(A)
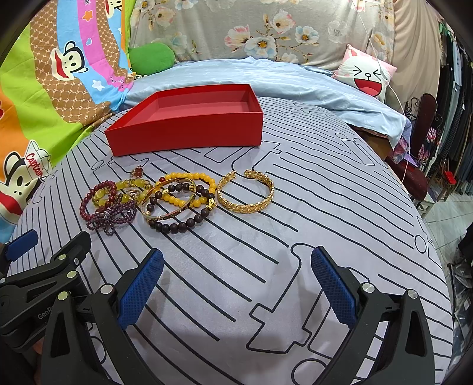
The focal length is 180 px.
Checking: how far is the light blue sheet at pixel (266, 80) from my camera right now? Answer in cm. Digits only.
52.4
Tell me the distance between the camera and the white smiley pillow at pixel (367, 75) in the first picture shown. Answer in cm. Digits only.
71.0
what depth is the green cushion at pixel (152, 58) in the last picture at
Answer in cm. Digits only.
81.8
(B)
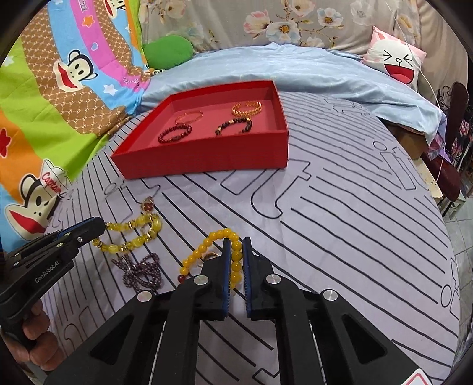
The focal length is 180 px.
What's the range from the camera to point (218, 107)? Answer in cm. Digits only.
36.4
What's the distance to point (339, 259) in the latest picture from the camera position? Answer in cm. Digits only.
13.6
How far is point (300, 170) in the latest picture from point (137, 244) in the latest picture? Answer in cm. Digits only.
20.5
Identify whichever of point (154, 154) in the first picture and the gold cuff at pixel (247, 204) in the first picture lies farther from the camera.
point (154, 154) in the first picture
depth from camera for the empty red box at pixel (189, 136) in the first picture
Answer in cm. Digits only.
23.6
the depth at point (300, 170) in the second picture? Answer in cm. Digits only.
20.8
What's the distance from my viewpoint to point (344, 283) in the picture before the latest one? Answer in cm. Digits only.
7.0
